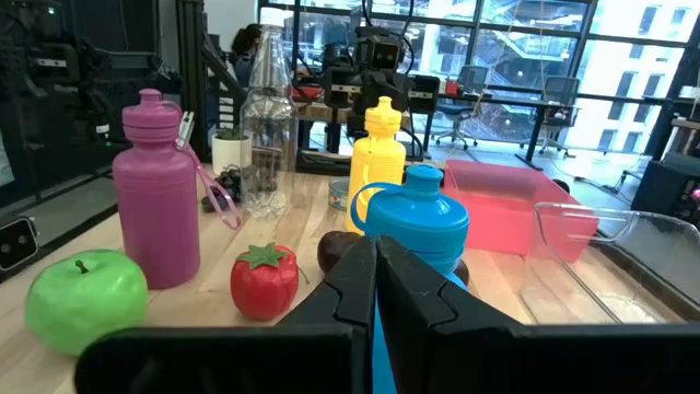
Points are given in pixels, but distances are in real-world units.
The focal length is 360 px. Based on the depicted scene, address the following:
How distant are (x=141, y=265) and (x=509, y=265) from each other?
0.44m

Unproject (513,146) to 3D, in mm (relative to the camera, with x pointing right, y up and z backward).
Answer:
(2309, 677, -4970)

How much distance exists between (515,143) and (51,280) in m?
5.39

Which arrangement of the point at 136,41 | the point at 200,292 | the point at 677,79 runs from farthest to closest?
the point at 677,79 → the point at 136,41 → the point at 200,292

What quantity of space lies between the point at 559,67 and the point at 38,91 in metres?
5.37

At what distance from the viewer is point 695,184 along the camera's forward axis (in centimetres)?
282.0

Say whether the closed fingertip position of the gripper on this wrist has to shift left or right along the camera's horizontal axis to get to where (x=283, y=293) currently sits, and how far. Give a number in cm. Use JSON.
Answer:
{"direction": "left", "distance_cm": 6.9}

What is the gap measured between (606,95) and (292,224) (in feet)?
18.00

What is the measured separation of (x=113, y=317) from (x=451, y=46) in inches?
199.22

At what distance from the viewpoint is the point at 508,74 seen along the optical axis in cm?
467.8

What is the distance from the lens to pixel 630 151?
185.29 inches

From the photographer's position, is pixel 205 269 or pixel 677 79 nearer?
pixel 205 269

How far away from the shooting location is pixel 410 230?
0.15m

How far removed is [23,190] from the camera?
7.669ft

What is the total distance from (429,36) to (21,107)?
476.6 cm

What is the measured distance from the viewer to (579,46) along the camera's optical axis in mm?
4471

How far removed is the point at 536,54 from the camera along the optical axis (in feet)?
15.01

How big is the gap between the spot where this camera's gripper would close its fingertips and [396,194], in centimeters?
6.0

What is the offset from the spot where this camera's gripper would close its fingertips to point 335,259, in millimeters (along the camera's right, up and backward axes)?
(-25, -53, -282)

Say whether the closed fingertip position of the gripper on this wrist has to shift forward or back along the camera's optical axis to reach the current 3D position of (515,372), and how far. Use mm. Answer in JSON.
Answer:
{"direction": "back", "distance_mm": 73}

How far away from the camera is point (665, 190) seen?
9.715 feet

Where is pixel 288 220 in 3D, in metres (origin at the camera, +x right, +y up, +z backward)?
(-0.092, -0.040, -0.546)

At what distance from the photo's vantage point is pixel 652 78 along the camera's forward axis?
4.44 metres

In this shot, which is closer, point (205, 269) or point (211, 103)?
point (205, 269)

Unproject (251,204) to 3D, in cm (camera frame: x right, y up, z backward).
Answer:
(-14.9, -1.5, -54.6)

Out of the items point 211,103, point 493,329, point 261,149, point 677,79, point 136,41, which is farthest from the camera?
point 677,79
